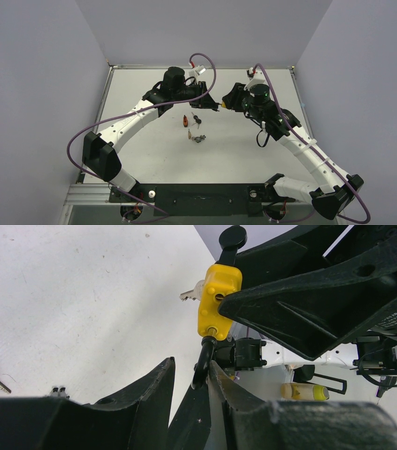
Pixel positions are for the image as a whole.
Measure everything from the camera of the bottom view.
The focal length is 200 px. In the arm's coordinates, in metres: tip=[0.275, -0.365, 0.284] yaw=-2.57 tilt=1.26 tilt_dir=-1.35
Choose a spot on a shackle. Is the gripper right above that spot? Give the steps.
Shackle: pixel (204, 358)
Going straight down, the gripper lands at: (74, 374)
Gap right in the image ≈ 0.000 m
Gap up in the image ≈ 0.002 m
Image right, in the arm's axes = (cos(yaw), sin(yaw)) = (cos(-2.57), sin(-2.57)) = (-0.841, -0.541)
Image up, in the arm's axes = (-sin(yaw), cos(yaw)) = (0.541, -0.841)
Move = gap right · image right + gap up · image up = 0.000 · (-0.841, -0.541) + 0.002 · (0.541, -0.841) = (0.001, -0.002) m
Goal = tip + move = (0.275, -0.365) + (0.001, -0.002) = (0.276, -0.367) m
Distance to move = √(0.001² + (-0.002)²) = 0.002 m
Lined up (within 0.02 m)? 0.002 < 0.02, so yes
